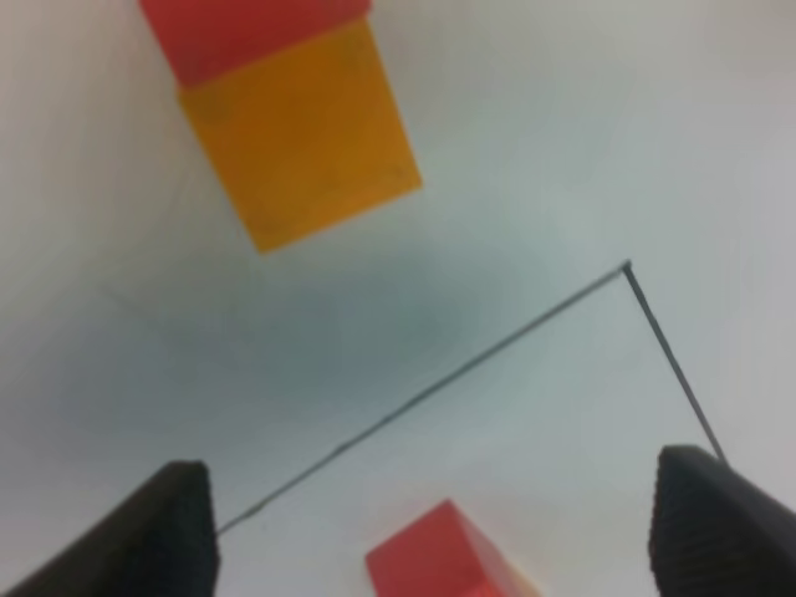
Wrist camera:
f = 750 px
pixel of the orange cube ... (299, 136)
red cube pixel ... (249, 31)
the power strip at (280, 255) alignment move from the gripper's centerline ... Not visible.
